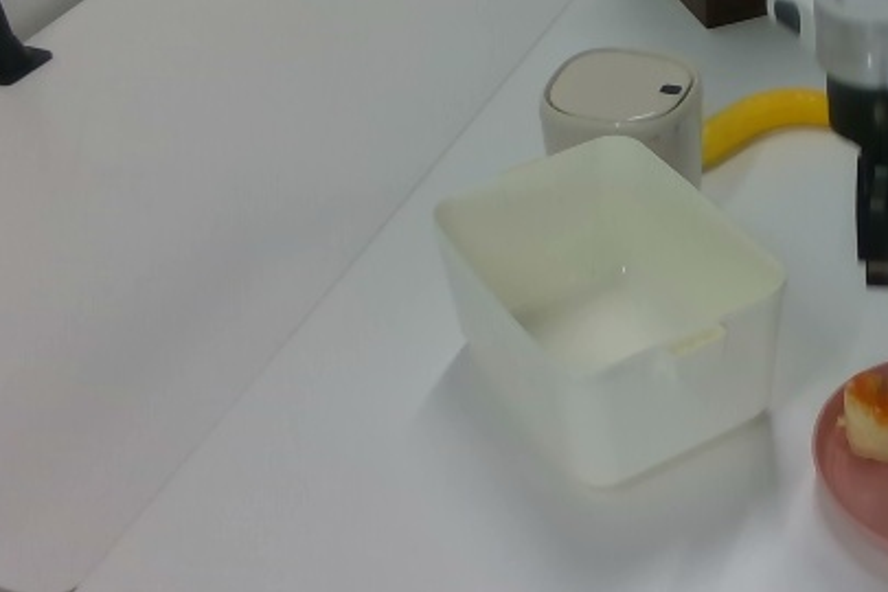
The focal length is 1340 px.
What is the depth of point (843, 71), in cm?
82.5
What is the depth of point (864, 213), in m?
0.855
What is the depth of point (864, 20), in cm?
79.4
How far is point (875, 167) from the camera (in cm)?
86.7
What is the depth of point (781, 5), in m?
0.874
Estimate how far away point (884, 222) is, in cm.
85.7
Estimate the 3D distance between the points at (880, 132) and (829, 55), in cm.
6.2
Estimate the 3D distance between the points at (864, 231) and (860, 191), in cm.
4.0
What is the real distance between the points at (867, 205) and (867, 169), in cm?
2.8
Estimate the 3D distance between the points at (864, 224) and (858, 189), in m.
0.042
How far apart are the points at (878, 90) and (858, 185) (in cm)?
7.2
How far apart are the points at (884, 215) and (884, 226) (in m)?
0.010
